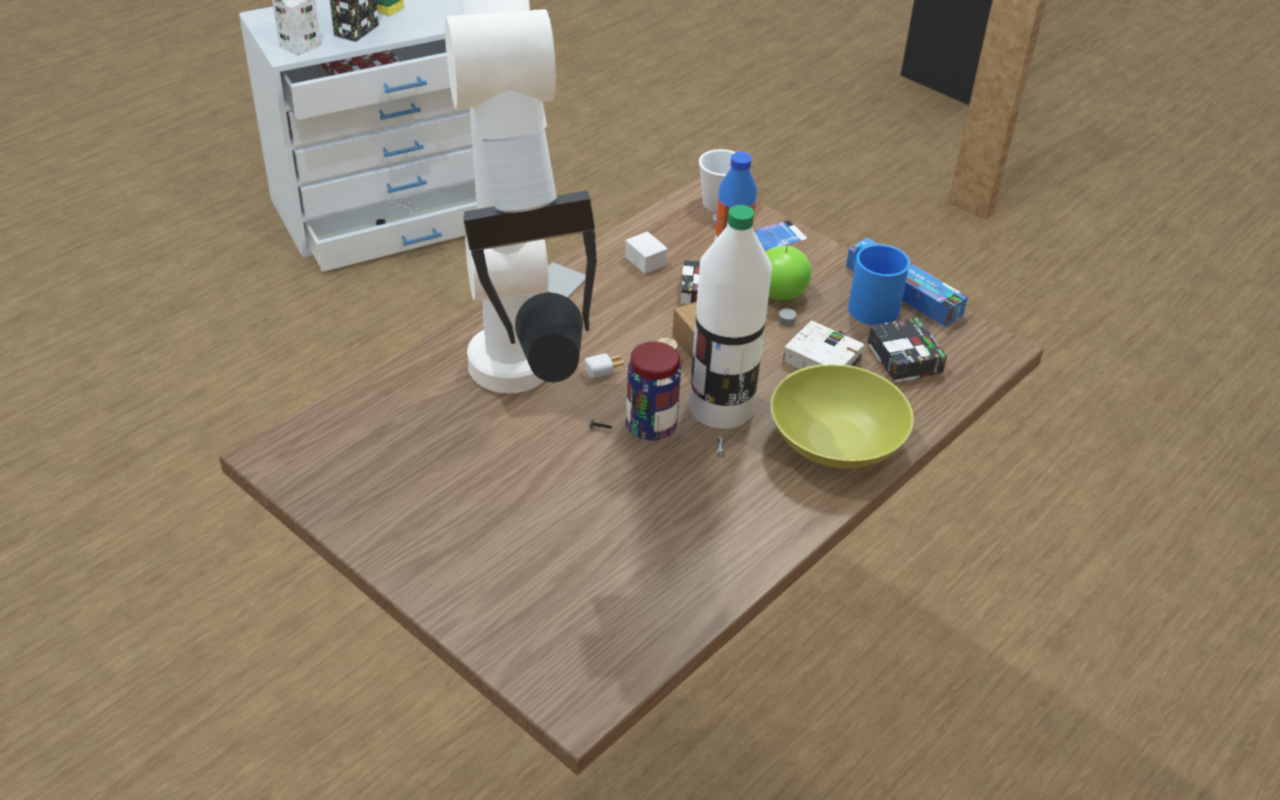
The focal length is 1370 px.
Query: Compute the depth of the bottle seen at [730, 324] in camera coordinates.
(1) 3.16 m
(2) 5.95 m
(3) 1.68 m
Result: (3) 1.68 m
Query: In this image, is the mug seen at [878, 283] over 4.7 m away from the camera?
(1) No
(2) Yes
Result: (1) No
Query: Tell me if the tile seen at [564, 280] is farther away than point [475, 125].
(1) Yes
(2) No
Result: (1) Yes
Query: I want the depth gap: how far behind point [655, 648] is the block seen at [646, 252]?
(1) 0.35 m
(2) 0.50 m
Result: (2) 0.50 m
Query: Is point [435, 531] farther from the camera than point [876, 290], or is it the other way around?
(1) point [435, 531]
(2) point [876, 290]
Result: (2) point [876, 290]
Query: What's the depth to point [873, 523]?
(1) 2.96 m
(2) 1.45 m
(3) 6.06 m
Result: (1) 2.96 m
